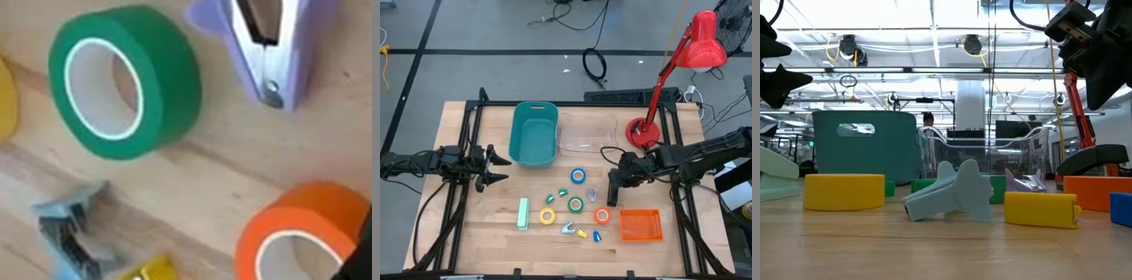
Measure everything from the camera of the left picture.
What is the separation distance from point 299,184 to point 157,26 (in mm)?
87

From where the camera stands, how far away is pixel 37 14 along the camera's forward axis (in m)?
0.323

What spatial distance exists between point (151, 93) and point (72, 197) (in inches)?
3.76

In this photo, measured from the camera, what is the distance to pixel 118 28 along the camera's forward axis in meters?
0.260

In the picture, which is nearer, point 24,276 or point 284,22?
point 284,22

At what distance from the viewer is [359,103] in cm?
22.6

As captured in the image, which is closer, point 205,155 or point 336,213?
point 336,213

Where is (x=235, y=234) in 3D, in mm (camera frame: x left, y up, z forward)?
(-23, -43, 288)

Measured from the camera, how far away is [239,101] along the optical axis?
0.262 m

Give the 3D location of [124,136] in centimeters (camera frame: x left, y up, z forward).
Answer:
(2.3, 0.2, 27.4)

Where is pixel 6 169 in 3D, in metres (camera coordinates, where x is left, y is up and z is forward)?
(0.093, -0.015, 0.379)

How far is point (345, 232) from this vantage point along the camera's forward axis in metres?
0.220

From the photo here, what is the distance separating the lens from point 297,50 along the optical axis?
0.215 meters

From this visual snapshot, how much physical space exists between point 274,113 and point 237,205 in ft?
0.165

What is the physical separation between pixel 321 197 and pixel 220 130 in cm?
5.8

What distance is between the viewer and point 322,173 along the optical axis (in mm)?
247

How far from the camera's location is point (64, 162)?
0.347m

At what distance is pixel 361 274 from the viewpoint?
0.072 m

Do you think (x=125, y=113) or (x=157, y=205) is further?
(x=157, y=205)

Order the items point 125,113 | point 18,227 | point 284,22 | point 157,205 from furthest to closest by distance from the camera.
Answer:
point 18,227
point 157,205
point 125,113
point 284,22

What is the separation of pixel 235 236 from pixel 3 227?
0.167 metres

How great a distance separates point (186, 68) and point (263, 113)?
0.036 metres

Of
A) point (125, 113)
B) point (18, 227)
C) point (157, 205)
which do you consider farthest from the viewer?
point (18, 227)
